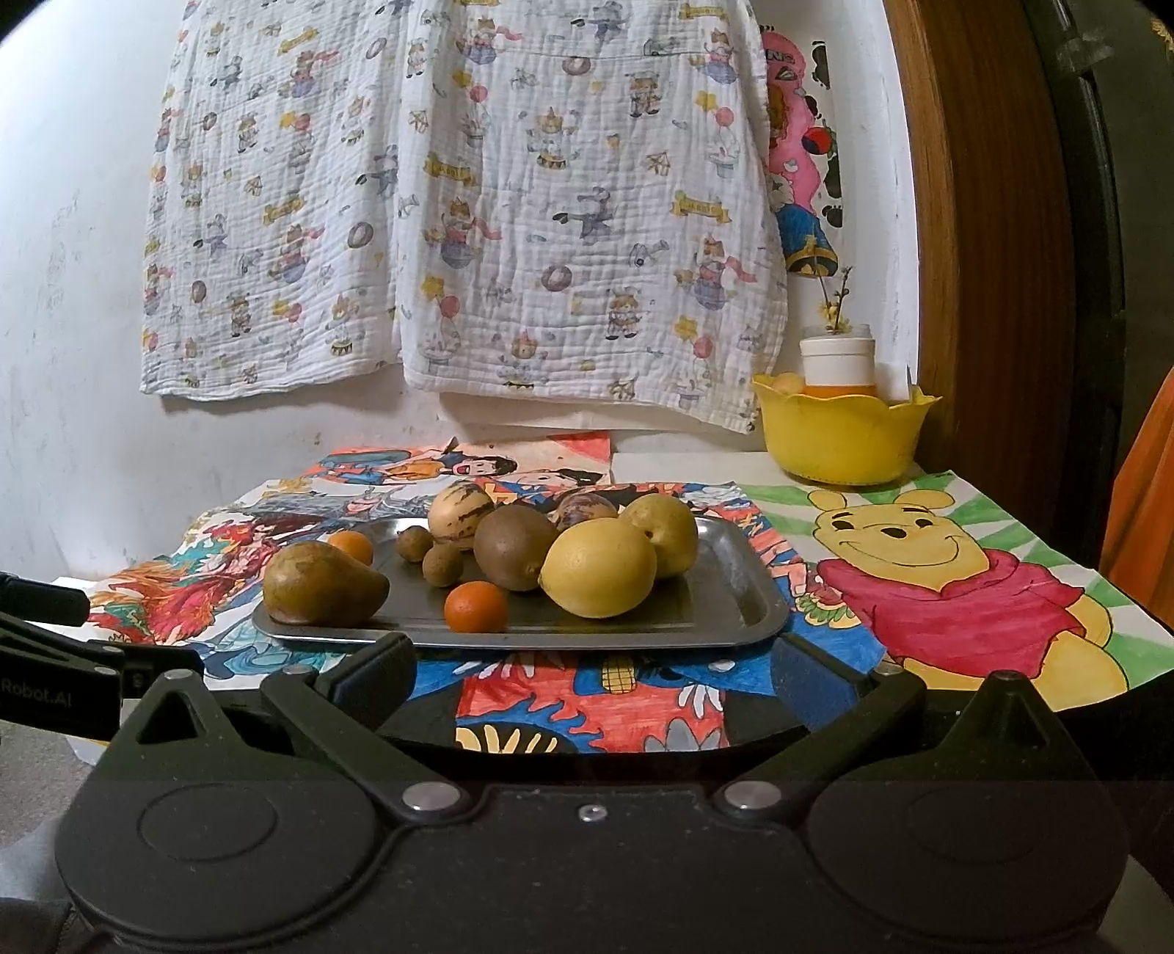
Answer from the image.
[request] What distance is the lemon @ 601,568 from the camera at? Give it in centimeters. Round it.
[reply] 28
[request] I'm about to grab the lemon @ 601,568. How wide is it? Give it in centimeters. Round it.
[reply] 6
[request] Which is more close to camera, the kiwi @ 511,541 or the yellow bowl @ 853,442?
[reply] kiwi
